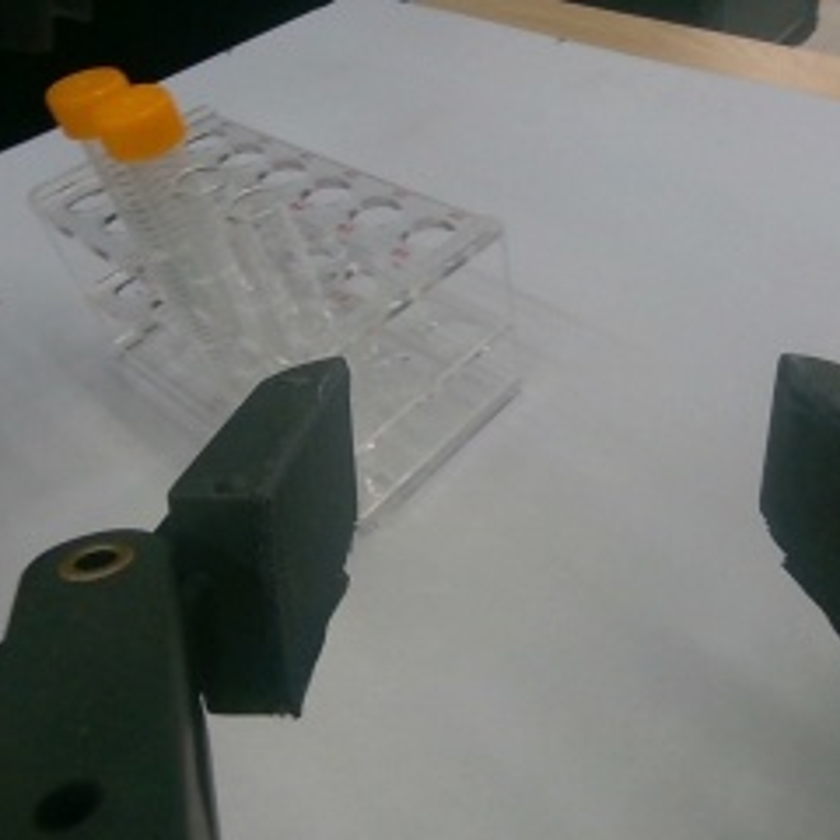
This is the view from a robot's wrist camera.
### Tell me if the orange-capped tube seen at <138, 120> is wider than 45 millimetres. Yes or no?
no

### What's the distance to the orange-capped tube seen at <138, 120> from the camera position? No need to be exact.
The camera depth at the orange-capped tube seen at <138, 120> is 188 millimetres.

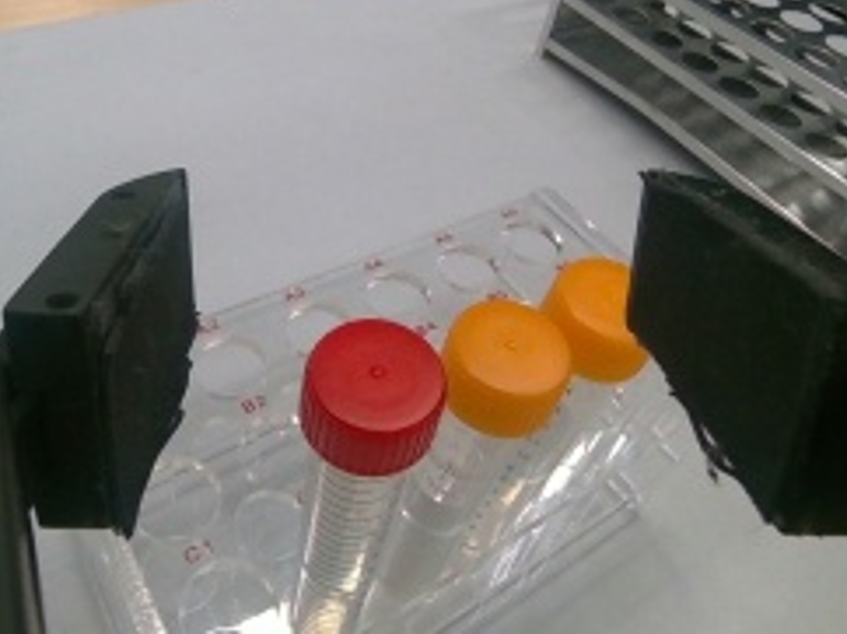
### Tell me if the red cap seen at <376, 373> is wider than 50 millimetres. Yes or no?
no

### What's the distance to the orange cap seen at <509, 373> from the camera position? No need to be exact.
The camera depth at the orange cap seen at <509, 373> is 119 millimetres.

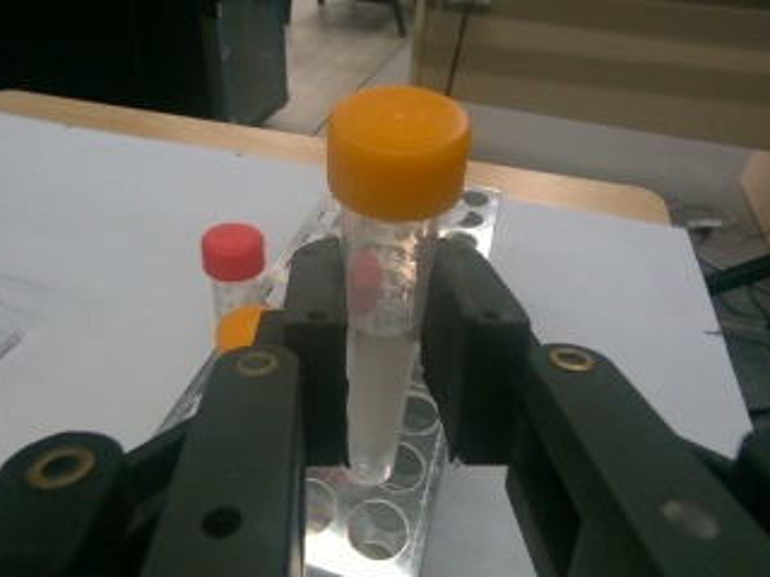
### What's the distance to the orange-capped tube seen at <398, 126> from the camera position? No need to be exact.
The camera depth at the orange-capped tube seen at <398, 126> is 66 millimetres.

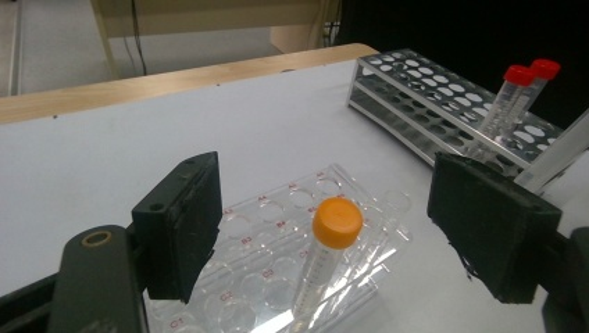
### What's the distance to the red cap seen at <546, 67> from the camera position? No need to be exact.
The camera depth at the red cap seen at <546, 67> is 271 millimetres.

